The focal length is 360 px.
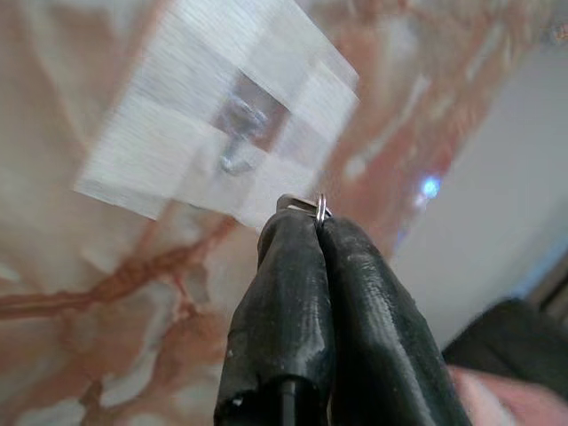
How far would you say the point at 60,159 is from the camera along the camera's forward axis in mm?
116

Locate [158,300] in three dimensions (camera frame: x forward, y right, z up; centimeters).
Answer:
(16.9, -5.9, -4.5)

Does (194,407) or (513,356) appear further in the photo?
(513,356)

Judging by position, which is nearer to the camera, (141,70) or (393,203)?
(141,70)

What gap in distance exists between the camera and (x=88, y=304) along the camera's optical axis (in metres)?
0.148

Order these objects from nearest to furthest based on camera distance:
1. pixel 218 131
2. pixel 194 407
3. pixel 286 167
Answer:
pixel 218 131, pixel 286 167, pixel 194 407

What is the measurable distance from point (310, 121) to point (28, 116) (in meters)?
0.109

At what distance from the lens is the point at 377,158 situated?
0.695ft

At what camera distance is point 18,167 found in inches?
4.36

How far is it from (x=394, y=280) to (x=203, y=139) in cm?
10.1

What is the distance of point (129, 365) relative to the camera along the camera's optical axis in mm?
178

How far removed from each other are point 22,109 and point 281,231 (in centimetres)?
8.7

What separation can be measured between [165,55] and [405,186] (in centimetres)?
17.9

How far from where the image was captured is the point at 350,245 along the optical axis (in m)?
0.071

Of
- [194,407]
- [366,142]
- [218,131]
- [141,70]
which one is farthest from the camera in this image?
[194,407]

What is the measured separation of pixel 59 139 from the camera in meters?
0.113

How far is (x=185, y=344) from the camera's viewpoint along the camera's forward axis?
19.4 centimetres

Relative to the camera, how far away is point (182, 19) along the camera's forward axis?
0.116m

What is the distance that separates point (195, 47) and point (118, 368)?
0.506ft

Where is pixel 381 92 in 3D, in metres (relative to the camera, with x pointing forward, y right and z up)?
(0.186, 0.052, 0.059)

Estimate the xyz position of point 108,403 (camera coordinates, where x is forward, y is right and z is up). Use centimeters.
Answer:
(18.3, -9.0, -10.2)

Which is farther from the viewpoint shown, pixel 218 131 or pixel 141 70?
pixel 218 131
